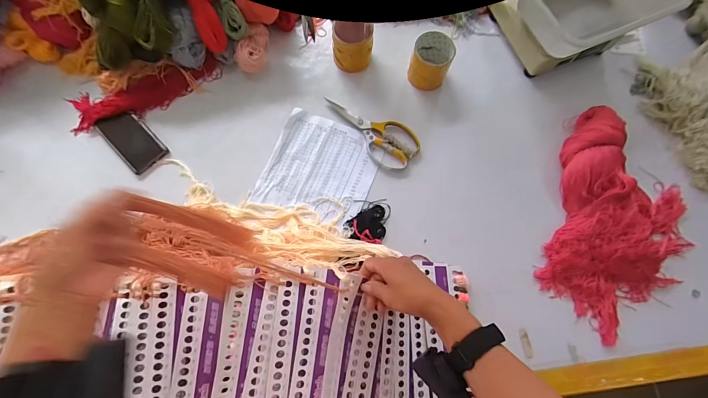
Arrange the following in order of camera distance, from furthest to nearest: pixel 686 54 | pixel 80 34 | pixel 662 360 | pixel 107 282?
pixel 686 54 → pixel 80 34 → pixel 662 360 → pixel 107 282

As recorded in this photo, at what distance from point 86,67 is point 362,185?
626 millimetres

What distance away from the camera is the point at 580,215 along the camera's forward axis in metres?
0.589

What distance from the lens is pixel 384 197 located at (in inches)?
23.84

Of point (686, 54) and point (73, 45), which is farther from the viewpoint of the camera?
point (686, 54)

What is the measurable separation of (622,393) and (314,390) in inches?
54.77

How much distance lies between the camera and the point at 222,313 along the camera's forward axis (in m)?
0.455

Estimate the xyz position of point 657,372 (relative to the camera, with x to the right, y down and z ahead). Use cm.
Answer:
(54.0, 31.0, 55.3)

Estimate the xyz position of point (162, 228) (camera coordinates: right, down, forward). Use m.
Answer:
(-0.337, 0.051, 0.547)

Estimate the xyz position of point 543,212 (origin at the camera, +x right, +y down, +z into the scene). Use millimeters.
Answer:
(366, 26, 601)

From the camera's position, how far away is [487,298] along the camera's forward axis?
0.574m

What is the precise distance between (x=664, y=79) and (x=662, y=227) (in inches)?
13.61

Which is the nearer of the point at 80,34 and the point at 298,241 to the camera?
the point at 298,241

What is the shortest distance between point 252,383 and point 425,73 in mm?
629

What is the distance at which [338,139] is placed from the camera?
634 millimetres

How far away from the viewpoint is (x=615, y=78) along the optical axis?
72.9 cm

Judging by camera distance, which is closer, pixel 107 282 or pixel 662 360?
pixel 107 282

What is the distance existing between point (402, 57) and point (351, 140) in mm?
244

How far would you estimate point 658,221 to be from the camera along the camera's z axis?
609mm

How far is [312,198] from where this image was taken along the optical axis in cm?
60.0

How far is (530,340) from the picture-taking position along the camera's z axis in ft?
1.766

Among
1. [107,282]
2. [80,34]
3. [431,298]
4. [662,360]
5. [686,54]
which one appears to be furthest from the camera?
[686,54]

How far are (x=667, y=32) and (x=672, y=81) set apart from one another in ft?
0.699
